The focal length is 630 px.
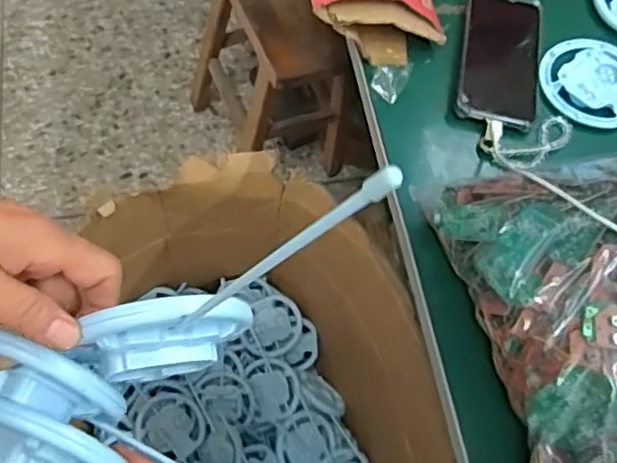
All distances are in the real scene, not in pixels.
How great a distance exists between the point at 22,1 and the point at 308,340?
1.15 metres

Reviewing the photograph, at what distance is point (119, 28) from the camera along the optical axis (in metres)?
1.57

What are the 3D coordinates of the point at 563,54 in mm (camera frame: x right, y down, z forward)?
(260, -183, 679)

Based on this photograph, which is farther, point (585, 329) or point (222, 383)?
point (222, 383)

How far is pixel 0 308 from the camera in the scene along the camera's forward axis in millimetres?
266

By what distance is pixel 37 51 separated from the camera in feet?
4.84

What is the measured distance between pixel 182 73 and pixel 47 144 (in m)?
0.40

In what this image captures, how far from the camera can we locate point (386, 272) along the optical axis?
746 millimetres

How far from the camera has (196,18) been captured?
1.70 m

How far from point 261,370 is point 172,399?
16.0 cm

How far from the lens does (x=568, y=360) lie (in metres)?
0.45

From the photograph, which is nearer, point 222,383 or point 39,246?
point 39,246

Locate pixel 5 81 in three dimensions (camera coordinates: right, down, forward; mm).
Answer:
(-730, -361, 1428)

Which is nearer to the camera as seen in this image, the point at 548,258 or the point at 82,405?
the point at 82,405

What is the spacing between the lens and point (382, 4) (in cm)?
59.9

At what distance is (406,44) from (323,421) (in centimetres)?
65.5

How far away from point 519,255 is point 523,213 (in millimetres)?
34

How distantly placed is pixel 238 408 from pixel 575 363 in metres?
0.67

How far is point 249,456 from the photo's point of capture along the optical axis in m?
1.02

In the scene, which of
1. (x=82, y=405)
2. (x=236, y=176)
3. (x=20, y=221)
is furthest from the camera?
(x=236, y=176)

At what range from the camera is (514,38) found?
117.8 centimetres

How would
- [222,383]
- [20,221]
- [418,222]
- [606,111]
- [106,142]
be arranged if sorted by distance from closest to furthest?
[20,221]
[418,222]
[606,111]
[222,383]
[106,142]

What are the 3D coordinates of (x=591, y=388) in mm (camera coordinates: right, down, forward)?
(186, 104, 447)
